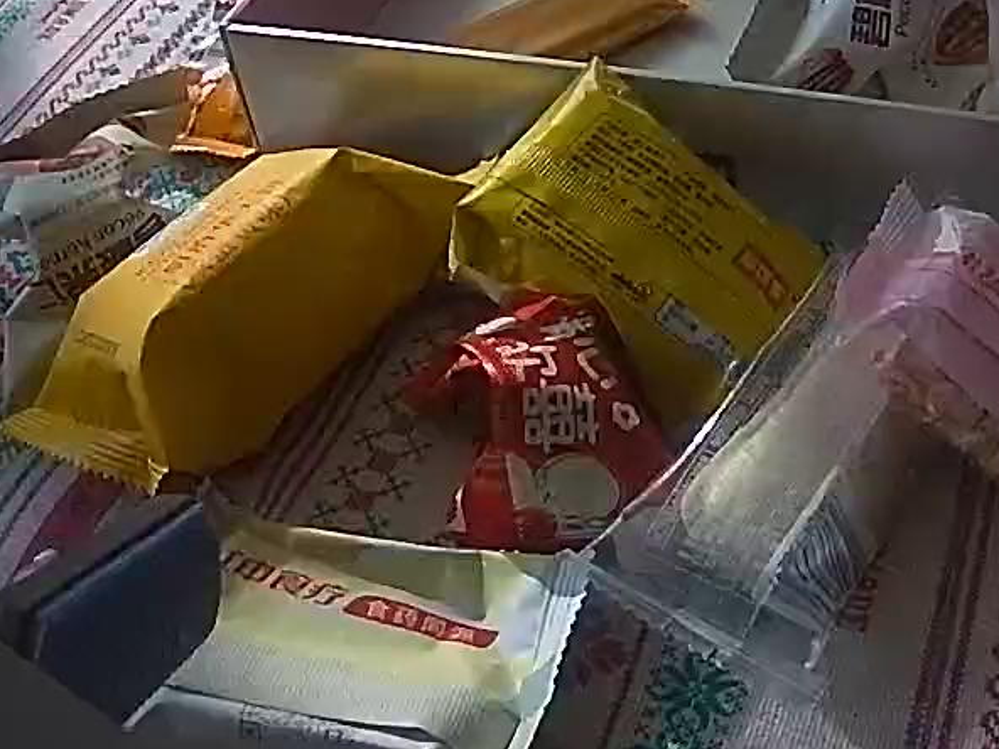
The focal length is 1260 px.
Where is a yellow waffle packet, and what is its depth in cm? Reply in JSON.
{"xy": [232, 299], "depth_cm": 25.7}
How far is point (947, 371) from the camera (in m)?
0.226
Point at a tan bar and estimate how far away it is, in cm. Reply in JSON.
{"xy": [586, 7], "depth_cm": 37.6}
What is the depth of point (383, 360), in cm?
29.3
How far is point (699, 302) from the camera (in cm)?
25.4
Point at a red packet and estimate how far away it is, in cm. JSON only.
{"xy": [544, 425], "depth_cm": 23.6}
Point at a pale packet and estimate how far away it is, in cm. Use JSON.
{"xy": [367, 645], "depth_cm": 21.8}
